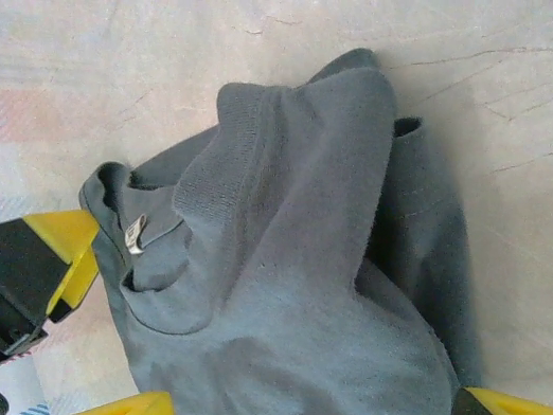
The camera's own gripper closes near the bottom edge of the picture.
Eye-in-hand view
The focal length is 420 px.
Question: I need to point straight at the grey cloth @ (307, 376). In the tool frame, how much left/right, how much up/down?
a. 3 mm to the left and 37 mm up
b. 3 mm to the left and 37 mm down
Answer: b

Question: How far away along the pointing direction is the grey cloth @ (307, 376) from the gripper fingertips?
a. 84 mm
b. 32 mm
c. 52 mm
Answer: c

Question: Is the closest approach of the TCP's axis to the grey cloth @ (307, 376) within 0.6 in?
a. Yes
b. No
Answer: b

